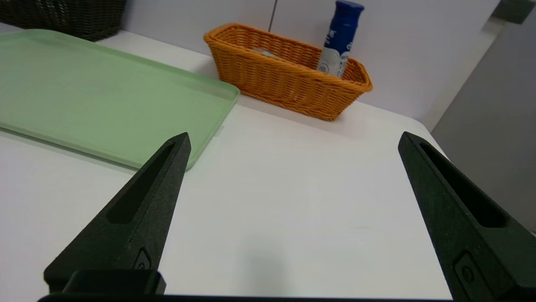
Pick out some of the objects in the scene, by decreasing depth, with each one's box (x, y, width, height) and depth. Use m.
blue and white can: [317, 0, 47, 78]; 0.460 m
orange wicker basket: [204, 23, 169, 98]; 0.434 m
green tray: [0, 29, 240, 139]; 0.360 m

